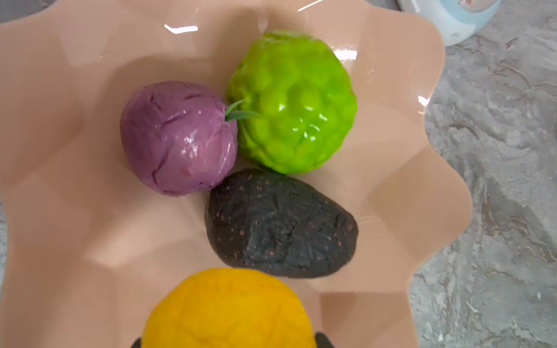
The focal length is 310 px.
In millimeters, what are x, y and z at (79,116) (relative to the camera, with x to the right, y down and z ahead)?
(-95, -25, 136)

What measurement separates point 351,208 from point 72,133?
6.89 inches

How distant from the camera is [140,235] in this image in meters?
0.161

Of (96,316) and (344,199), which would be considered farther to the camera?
(344,199)

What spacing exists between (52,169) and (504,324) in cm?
39.5

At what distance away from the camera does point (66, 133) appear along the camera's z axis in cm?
12.9

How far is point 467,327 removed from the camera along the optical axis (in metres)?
0.309

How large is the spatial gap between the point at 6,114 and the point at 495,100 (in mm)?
398

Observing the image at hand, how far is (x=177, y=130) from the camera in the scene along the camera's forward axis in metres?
0.131

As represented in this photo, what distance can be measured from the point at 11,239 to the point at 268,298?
0.099m

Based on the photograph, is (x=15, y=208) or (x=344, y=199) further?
(x=344, y=199)

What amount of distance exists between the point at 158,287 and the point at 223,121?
88mm

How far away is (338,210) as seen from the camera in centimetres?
18.3

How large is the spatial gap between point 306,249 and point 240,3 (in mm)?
134

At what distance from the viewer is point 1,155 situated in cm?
10.3

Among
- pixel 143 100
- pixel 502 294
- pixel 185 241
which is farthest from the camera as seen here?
pixel 502 294

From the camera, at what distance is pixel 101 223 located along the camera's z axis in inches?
5.64

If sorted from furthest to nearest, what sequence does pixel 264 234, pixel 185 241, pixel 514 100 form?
1. pixel 514 100
2. pixel 185 241
3. pixel 264 234

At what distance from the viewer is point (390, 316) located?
195 mm

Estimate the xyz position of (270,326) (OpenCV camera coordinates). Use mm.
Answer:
(-2, 35, 78)

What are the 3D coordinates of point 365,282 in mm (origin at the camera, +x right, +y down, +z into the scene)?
(52, 63, 207)

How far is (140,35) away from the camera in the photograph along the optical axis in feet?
0.497

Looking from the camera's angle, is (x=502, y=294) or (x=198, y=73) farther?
(x=502, y=294)
